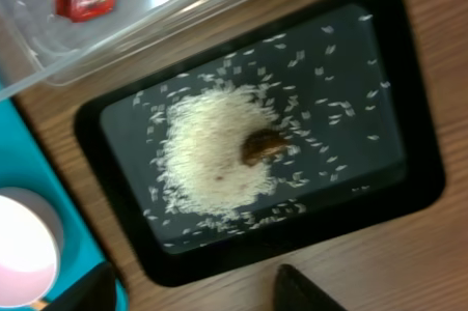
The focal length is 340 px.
the black tray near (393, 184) distance from fingertips: 29 cm.
